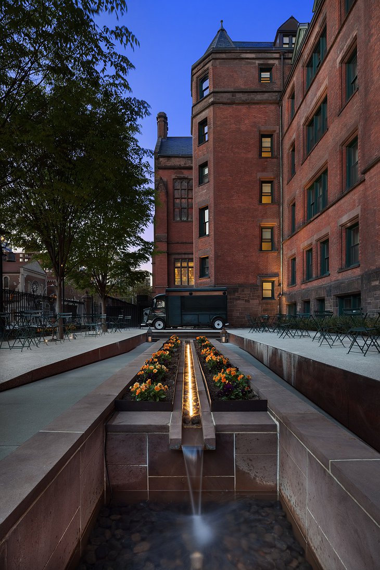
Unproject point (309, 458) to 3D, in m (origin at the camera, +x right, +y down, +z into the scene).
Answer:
(1.13, 1.65, 3.08)

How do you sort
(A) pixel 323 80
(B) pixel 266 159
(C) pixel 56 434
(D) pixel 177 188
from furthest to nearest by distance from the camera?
(D) pixel 177 188 → (B) pixel 266 159 → (A) pixel 323 80 → (C) pixel 56 434

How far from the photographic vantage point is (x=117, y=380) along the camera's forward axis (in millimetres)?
5688

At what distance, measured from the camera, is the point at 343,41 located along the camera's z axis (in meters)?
15.8

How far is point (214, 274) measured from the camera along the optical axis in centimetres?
2616

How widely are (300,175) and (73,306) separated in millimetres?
18701

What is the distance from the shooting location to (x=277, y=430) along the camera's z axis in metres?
4.04

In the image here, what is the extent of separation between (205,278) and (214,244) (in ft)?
9.65

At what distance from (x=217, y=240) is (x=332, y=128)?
1157 centimetres

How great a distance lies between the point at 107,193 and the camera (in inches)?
553

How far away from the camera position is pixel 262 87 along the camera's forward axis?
26578mm

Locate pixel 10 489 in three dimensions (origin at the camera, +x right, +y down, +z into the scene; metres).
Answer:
(-1.20, 1.37, 2.18)

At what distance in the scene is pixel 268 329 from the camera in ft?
65.8

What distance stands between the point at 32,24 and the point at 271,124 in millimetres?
22945

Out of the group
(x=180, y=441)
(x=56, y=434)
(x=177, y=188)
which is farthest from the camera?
(x=177, y=188)

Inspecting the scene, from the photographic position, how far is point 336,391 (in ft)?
16.2

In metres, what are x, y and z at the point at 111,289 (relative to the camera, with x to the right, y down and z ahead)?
(-5.84, 0.35, 24.05)

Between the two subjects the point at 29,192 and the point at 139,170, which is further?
the point at 139,170

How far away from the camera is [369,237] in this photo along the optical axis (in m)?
13.6

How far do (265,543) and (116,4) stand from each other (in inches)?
389

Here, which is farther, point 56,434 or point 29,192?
point 29,192

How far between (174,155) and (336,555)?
3494cm

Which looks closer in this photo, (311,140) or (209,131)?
(311,140)
